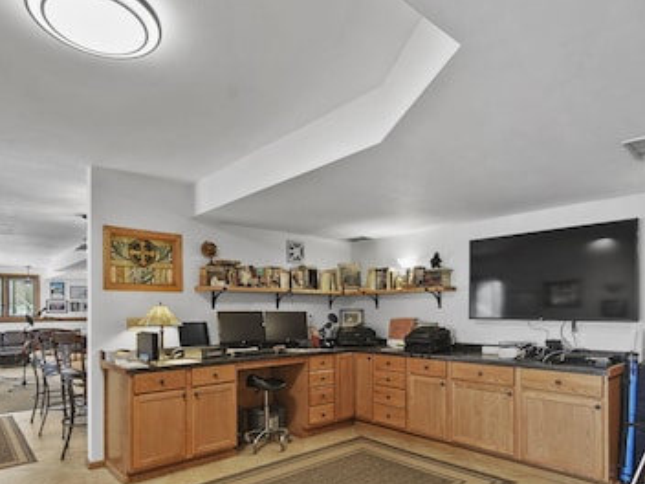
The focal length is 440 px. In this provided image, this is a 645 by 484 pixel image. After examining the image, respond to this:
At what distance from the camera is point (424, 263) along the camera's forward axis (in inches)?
200

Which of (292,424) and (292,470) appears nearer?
(292,470)

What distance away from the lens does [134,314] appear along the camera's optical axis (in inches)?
151

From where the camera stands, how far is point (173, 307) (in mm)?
4086

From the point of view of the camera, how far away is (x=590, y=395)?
3.09 metres

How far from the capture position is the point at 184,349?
3.73 metres

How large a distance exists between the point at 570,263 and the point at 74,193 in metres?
4.76

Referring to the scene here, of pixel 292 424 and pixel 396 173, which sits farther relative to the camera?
pixel 292 424

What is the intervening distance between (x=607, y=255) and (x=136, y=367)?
3802 millimetres

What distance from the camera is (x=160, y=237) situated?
4.05 m

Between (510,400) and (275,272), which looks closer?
(510,400)

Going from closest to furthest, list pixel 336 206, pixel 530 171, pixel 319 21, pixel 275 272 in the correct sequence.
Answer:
pixel 319 21 < pixel 530 171 < pixel 336 206 < pixel 275 272

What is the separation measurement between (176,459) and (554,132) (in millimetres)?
3385

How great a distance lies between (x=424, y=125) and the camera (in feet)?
7.84

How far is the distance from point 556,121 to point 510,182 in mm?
1038

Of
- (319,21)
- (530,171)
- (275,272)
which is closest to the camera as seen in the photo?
(319,21)

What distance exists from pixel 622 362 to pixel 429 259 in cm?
215

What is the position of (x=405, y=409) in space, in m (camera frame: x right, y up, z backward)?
(0.83, -1.68, -4.20)

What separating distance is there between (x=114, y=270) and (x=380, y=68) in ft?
8.97

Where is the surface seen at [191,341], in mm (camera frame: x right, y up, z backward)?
(-1228, -959, -4058)

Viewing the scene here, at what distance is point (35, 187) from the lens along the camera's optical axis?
4378mm

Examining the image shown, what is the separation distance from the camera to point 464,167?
9.98ft

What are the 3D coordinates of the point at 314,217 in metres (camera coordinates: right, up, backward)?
(-0.08, 0.21, -4.45)
